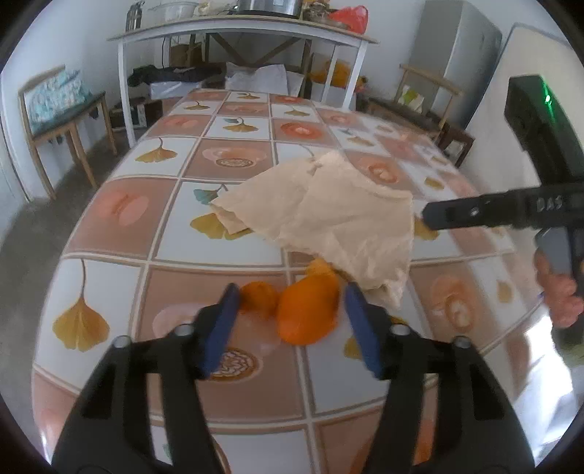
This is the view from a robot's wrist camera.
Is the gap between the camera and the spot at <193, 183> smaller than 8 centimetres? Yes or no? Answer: No.
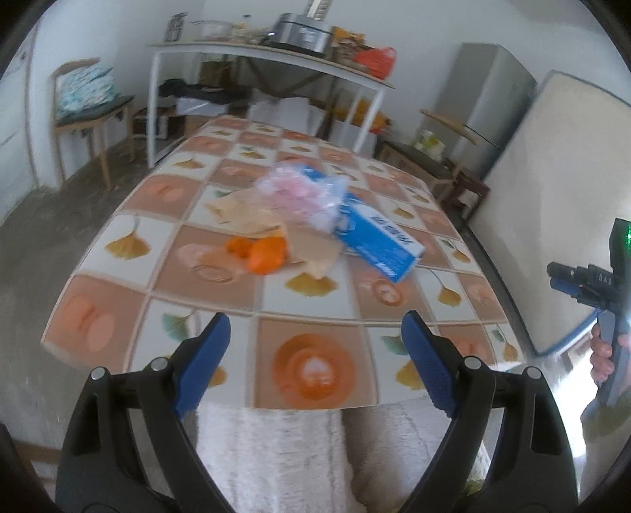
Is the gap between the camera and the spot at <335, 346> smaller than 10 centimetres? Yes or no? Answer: No.
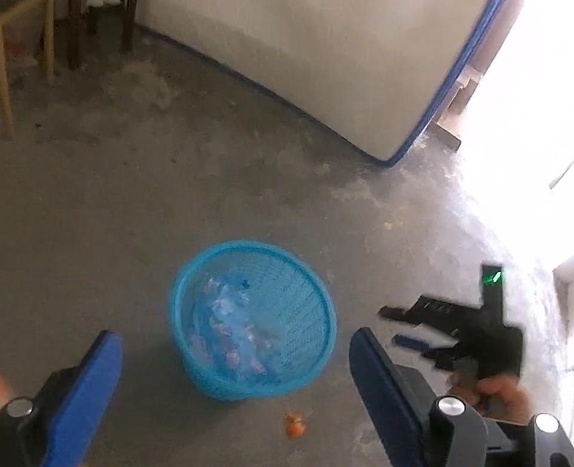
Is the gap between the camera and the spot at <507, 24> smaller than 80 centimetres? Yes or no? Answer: No.
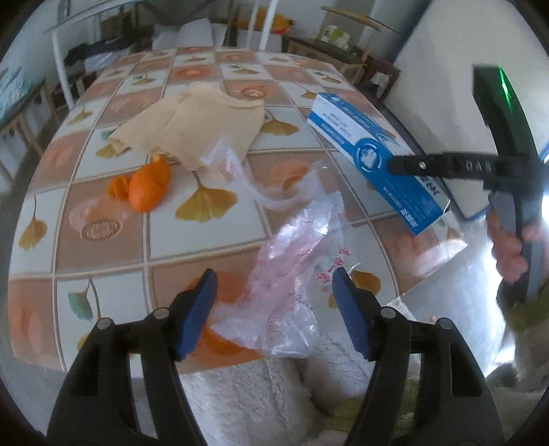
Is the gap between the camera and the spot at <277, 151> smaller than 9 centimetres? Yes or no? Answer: No.
